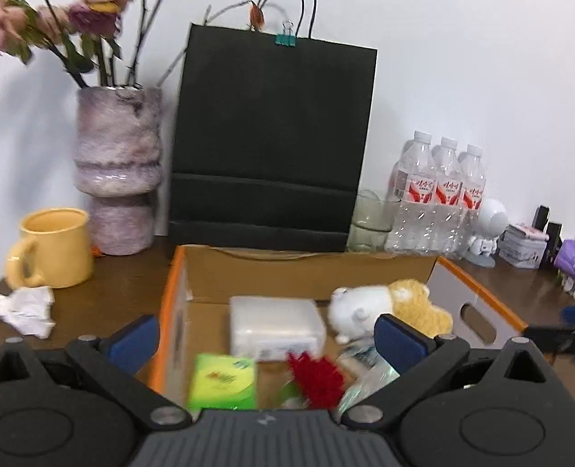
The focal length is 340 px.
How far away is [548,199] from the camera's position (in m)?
0.68

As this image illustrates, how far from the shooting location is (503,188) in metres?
0.65

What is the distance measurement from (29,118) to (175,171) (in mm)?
340

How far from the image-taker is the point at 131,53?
444 millimetres

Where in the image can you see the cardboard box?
[179,289]

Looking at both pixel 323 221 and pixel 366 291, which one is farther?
pixel 323 221

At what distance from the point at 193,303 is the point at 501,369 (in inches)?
13.59

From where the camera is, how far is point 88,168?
1.273 ft

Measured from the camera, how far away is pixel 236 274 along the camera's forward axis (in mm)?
372

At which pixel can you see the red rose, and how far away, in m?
[317, 379], 0.226 m

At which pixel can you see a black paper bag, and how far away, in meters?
(272, 140), 0.426 meters

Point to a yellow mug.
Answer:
(53, 248)

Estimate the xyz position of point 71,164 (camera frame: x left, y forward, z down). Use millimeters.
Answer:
(374, 490, -121)

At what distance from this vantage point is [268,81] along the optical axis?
402 millimetres

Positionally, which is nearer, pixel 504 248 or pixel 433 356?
pixel 433 356

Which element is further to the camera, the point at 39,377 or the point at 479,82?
the point at 479,82

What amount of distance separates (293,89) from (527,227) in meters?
0.64

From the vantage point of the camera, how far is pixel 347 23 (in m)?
0.48

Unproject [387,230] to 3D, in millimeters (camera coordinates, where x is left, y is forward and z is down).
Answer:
(-173, 564, -6)

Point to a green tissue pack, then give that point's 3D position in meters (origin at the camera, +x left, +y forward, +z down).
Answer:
(223, 382), at (0.049, 0.241, 0.116)

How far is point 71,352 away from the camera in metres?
0.07

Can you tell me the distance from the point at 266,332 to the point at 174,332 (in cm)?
8.3
